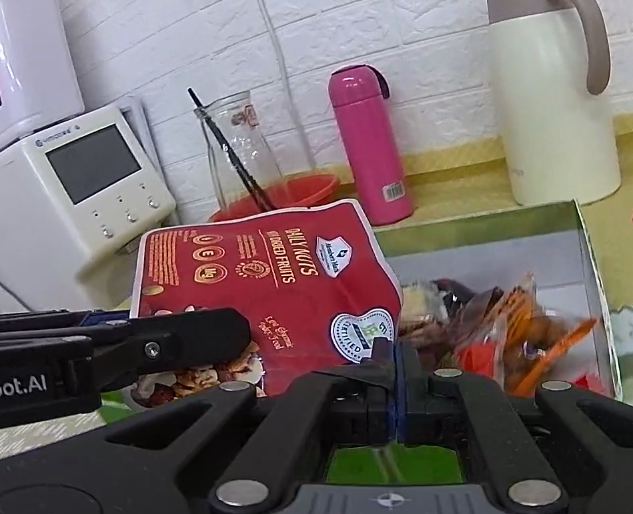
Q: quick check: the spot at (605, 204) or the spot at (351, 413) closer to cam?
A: The spot at (351, 413).
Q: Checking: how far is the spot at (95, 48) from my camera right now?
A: Around 813 millimetres.
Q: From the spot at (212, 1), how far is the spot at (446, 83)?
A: Around 380 millimetres.
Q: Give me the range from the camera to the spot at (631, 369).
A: Around 234 millimetres.
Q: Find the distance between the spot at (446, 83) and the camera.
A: Around 594 millimetres.
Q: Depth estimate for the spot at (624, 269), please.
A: Around 329 millimetres.
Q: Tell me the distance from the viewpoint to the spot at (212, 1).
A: Around 679 millimetres.
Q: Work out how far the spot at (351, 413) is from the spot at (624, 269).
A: Around 328 millimetres.
